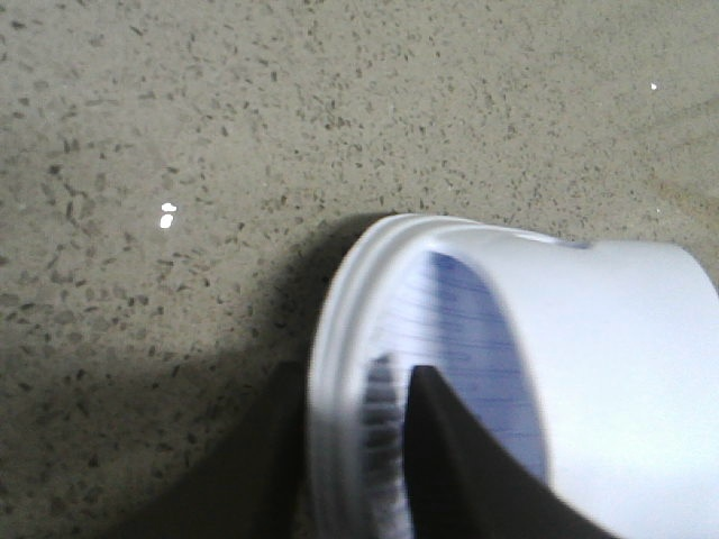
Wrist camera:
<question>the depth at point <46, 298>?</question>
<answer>about 10.8 cm</answer>
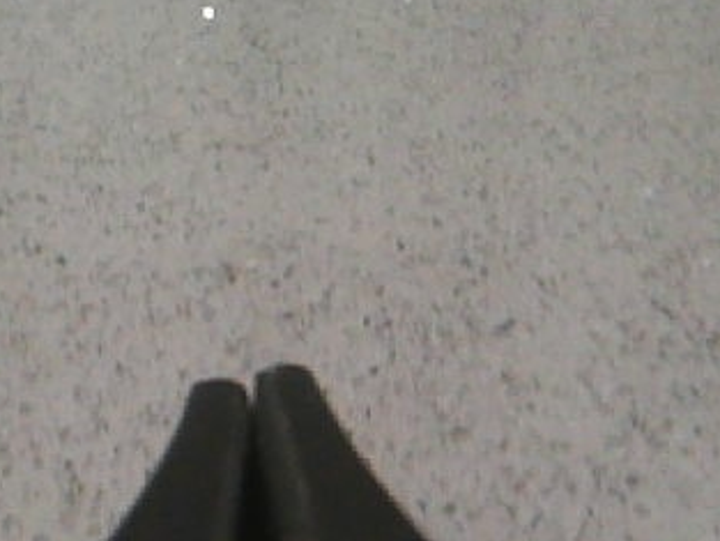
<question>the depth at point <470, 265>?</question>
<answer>about 27.0 cm</answer>
